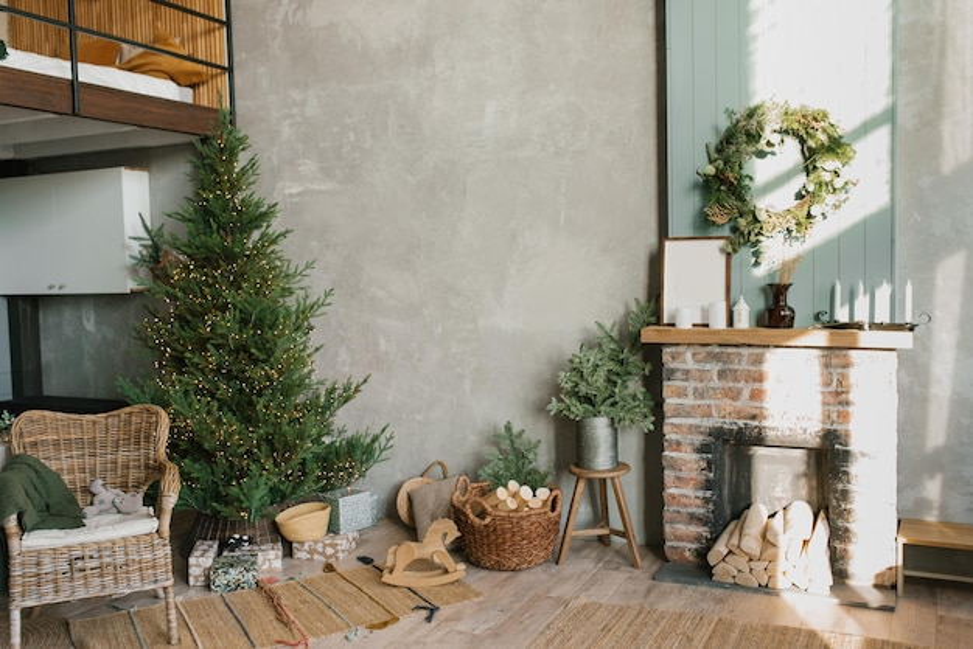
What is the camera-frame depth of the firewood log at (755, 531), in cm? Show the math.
Edge pixels: (758, 503), (749, 557)
Physical size across the line of sight ≈ 24.3 cm
Apparent size = sqrt((758 - 749)^2 + (557 - 503)^2) = 55 px
Focal length ≈ 930 px
Depth = focal length * physical size / apparent size = 930 * 24.3 / 55 = 410.9 cm
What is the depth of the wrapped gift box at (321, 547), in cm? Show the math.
Edge pixels: (291, 550), (356, 546)
Physical size across the line of sight ≈ 33.3 cm
Apparent size = sqrt((356 - 291)^2 + (550 - 546)^2) = 65 px
Depth = focal length * physical size / apparent size = 930 * 33.3 / 65 = 476.4 cm
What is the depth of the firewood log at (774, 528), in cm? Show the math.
Edge pixels: (777, 510), (777, 546)
Physical size across the line of sight ≈ 15.7 cm
Apparent size = 546 - 510 = 36 px
Depth = focal length * physical size / apparent size = 930 * 15.7 / 36 = 405.6 cm
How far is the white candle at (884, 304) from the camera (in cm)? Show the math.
Edge pixels: (883, 281), (882, 322)
Physical size across the line of sight ≈ 17.7 cm
Apparent size = sqrt((883 - 882)^2 + (322 - 281)^2) = 41 px
Depth = focal length * physical size / apparent size = 930 * 17.7 / 41 = 401.5 cm
